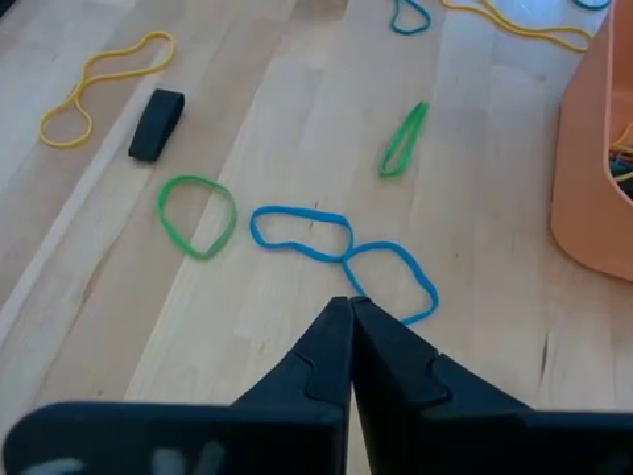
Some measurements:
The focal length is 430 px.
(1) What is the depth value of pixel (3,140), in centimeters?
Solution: around 30 cm
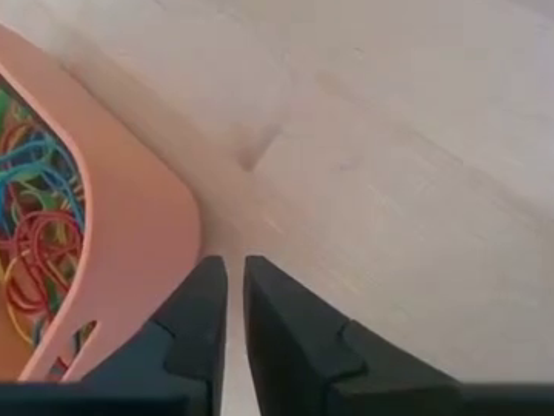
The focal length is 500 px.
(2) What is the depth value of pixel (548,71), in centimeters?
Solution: around 16 cm
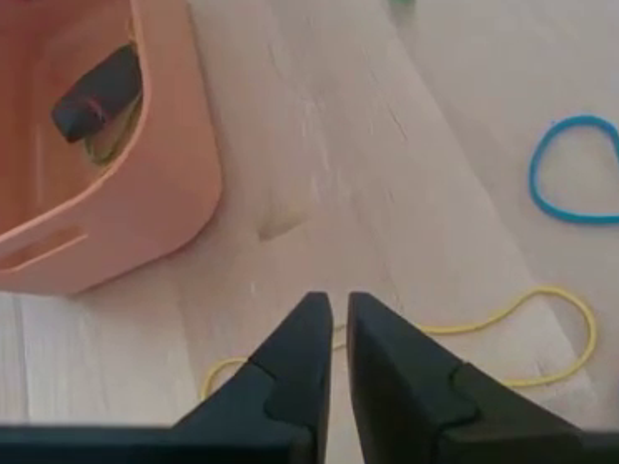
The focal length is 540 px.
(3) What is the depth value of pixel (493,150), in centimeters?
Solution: around 22 cm
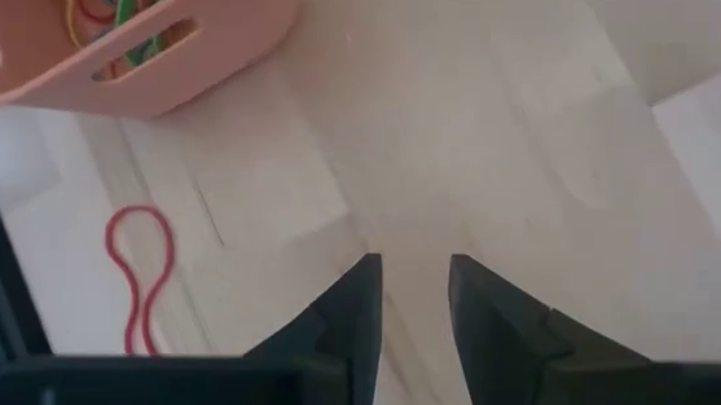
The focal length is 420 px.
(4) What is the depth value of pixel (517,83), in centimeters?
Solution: around 19 cm
